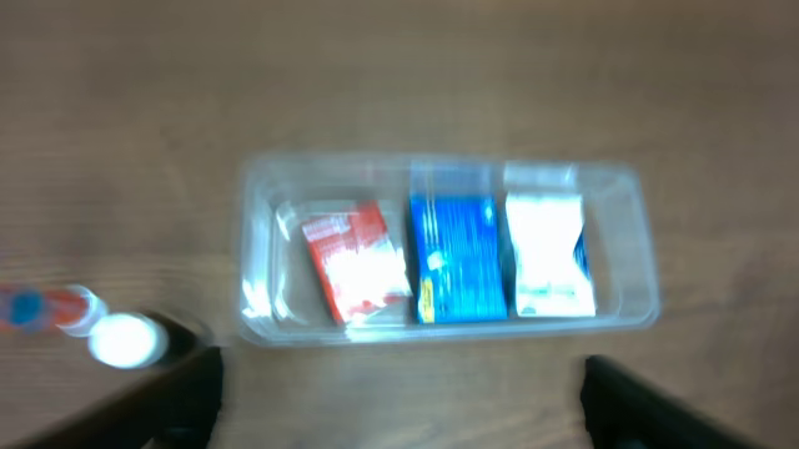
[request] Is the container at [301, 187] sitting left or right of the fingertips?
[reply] Left
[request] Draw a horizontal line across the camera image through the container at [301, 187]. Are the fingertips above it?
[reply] No
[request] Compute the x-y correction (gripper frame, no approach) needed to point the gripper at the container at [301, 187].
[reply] 9.6 cm to the left and 6.7 cm down
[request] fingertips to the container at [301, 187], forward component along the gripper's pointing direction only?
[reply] Roughly 29.6 cm
